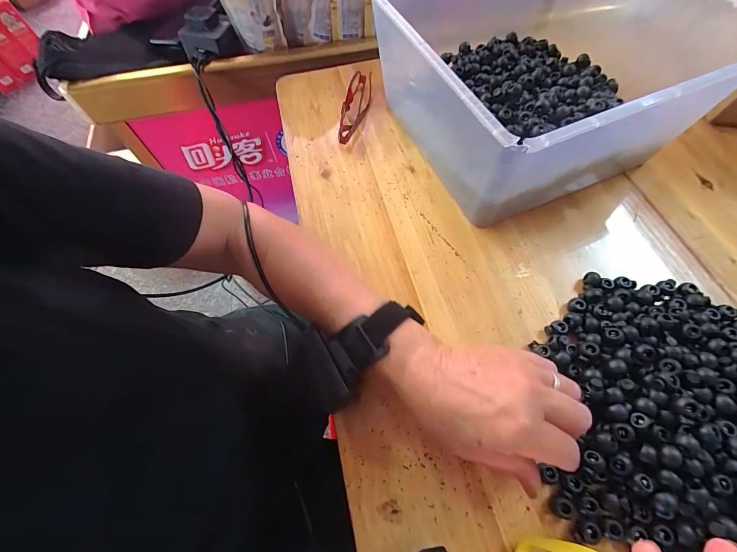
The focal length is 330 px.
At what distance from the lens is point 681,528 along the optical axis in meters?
0.238

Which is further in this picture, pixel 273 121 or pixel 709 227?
pixel 273 121

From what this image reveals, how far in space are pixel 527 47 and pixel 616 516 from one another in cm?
53.6

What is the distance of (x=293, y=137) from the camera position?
45.1 cm

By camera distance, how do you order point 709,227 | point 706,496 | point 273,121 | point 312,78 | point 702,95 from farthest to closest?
1. point 273,121
2. point 312,78
3. point 709,227
4. point 702,95
5. point 706,496

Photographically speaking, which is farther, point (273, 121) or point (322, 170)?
point (273, 121)

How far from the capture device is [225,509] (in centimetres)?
31.8

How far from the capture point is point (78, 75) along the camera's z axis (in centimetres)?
52.9

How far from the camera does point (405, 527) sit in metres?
0.254

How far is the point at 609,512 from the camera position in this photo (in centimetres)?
24.8

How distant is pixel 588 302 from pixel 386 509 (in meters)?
0.263

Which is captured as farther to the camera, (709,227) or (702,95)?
(709,227)

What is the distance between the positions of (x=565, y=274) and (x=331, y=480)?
1.083 ft

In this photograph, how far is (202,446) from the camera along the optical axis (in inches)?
13.34

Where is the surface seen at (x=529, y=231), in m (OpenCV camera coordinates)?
(0.181, -0.050, 0.371)

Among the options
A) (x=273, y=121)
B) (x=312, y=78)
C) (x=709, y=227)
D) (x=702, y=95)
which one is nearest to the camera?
(x=702, y=95)

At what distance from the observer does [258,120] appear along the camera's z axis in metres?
0.652

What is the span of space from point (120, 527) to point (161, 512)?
3.0 centimetres

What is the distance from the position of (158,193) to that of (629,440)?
0.403 metres

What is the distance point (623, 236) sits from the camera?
0.365m

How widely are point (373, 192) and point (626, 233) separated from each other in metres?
0.288

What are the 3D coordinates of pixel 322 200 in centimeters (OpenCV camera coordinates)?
(-5.7, -9.3, 40.5)

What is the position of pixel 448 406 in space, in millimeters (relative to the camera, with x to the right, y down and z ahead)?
(52, 85, 215)
